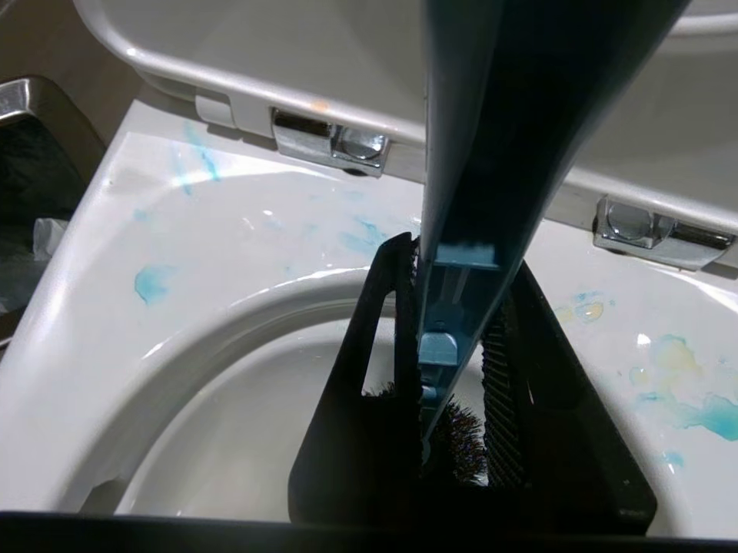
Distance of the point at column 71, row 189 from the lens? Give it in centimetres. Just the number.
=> 52.7
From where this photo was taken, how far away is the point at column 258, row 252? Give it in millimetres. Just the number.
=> 254
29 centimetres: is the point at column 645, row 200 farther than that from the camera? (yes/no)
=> no
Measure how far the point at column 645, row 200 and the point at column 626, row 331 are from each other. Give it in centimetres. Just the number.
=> 6.6
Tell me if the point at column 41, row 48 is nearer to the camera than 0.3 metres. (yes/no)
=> no
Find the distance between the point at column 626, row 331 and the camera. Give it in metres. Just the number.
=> 0.238
